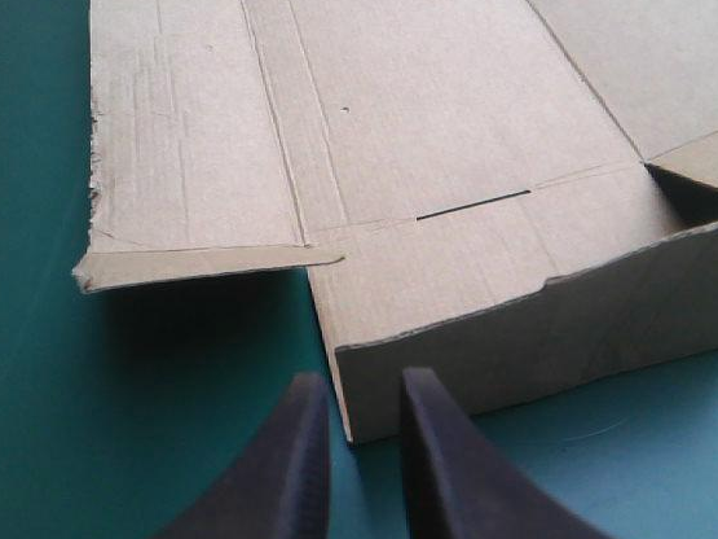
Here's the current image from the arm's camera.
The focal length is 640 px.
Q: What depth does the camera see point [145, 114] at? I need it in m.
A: approximately 0.360 m
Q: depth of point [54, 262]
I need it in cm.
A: approximately 32.6 cm
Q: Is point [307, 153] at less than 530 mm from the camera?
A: yep
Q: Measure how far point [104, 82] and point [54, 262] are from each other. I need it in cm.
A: approximately 11.7 cm
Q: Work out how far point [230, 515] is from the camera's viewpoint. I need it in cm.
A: approximately 7.4 cm
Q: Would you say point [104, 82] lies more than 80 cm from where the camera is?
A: nope
